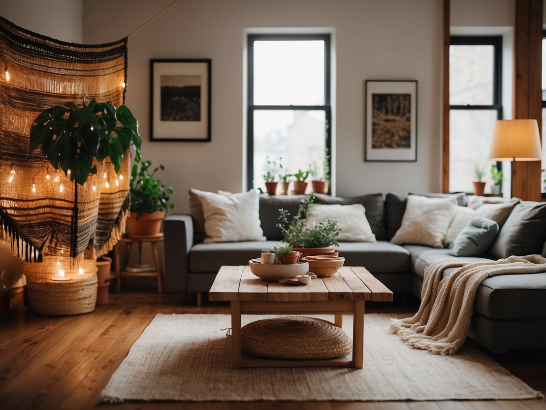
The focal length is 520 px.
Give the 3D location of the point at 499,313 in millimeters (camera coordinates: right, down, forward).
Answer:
(1121, 535, 2564)

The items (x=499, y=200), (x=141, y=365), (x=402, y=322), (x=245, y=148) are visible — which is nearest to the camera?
(x=141, y=365)

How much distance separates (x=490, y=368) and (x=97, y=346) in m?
2.06

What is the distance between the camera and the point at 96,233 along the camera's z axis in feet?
12.3

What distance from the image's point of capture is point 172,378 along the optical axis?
235cm

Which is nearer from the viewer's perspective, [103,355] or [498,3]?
[103,355]

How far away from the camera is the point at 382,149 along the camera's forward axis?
4833 mm

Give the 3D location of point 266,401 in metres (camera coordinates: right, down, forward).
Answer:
(-0.03, 0.81, 2.13)

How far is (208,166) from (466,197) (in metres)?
2.35

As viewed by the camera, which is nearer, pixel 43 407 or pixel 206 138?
pixel 43 407

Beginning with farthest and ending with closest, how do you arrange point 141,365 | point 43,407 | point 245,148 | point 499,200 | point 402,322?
1. point 245,148
2. point 499,200
3. point 402,322
4. point 141,365
5. point 43,407

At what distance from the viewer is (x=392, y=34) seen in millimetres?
4786

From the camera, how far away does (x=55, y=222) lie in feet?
11.0

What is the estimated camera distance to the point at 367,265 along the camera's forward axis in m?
3.84

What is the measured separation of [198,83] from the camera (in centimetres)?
480

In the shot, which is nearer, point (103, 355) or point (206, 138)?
point (103, 355)

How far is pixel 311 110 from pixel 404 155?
100 centimetres

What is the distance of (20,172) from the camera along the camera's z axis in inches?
129

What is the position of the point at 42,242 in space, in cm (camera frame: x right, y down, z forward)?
(-148, 24, 332)

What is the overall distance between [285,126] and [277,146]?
21 centimetres

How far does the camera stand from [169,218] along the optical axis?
13.0 feet

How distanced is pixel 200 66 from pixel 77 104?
148 cm

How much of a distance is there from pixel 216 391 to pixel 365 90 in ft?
11.1
